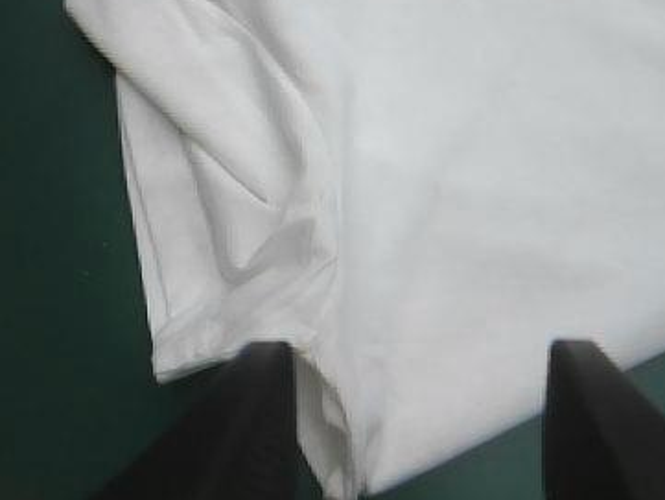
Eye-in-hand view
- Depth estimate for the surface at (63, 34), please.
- around 41.0cm
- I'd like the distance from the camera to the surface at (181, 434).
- around 9.5cm
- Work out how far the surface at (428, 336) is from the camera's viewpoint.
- around 37.2cm
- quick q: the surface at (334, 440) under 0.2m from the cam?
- no
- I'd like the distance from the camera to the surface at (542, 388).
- around 36.9cm
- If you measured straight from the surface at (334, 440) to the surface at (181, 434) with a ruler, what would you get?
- around 27.4cm
